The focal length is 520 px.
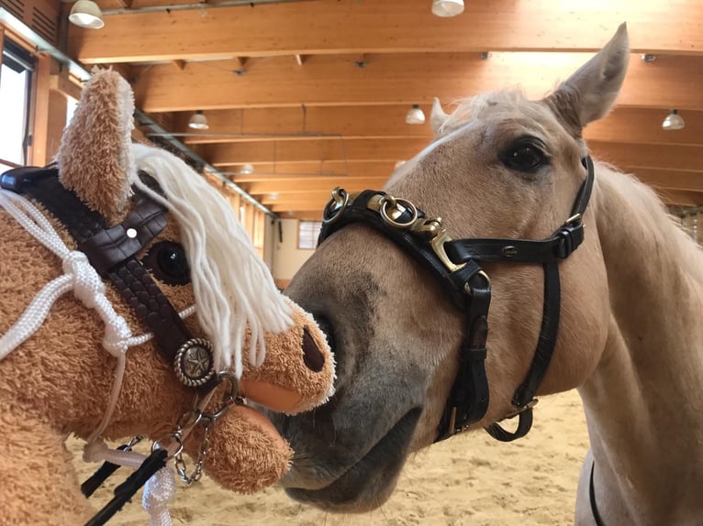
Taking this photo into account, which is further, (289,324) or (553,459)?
(553,459)

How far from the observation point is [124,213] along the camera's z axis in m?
0.56

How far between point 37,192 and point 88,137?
0.08 metres

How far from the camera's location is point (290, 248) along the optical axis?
2238 cm

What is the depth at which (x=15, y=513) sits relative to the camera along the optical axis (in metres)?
0.43

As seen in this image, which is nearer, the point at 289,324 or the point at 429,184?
the point at 289,324

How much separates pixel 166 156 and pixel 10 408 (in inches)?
12.6

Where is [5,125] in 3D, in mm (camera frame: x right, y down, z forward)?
(-3975, -1589, 5945)

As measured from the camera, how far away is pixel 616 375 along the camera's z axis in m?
1.38

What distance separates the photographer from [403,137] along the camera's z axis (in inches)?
404

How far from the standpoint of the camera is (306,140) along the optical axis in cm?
1166

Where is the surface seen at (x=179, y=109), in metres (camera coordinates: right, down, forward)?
(-2.74, -2.45, 8.24)

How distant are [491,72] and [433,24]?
1687mm

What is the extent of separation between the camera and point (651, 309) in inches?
53.6

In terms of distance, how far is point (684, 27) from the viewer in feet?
18.7

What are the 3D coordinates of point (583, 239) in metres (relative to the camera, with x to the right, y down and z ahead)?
(0.55, -0.06, 1.22)

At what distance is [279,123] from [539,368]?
9552mm

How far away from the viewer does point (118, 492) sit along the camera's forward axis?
0.58 meters

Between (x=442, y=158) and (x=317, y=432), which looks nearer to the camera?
(x=317, y=432)

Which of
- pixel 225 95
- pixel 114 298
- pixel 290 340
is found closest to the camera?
pixel 114 298

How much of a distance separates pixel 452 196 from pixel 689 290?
0.79 m

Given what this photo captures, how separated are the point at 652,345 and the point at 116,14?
23.9 feet

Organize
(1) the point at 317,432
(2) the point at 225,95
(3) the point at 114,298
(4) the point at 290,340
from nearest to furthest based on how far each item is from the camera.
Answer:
(3) the point at 114,298
(4) the point at 290,340
(1) the point at 317,432
(2) the point at 225,95
